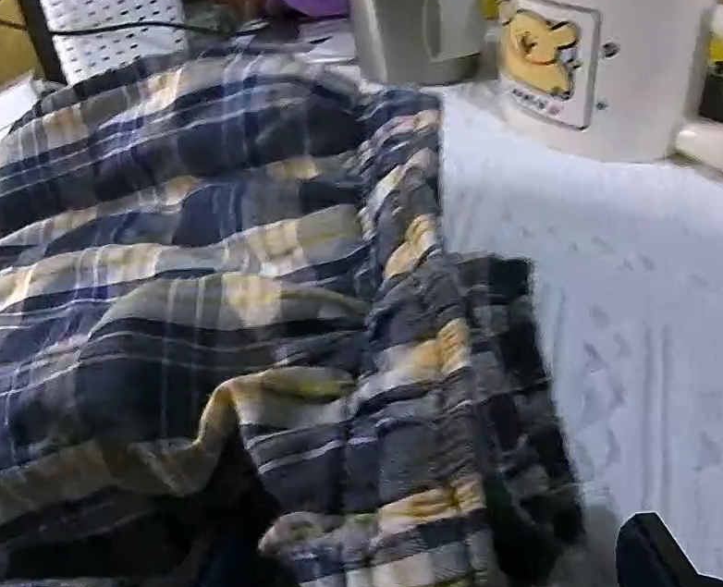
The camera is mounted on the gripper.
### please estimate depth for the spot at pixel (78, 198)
6.9 inches

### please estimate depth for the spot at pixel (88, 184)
6.8 inches

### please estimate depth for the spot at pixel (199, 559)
3.5 inches

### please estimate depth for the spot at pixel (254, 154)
6.3 inches

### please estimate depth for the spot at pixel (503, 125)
9.9 inches

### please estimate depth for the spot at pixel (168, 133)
6.4 inches

